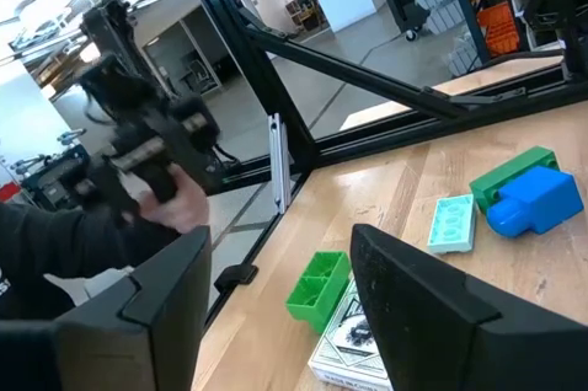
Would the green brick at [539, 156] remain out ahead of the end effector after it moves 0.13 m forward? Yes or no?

Yes.

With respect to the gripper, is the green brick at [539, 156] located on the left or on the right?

Right.

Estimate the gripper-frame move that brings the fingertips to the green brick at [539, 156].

0.231 m to the right, 0.045 m down, 0.207 m forward.

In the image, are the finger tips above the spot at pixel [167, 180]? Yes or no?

No.

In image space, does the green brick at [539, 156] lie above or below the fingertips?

Above.

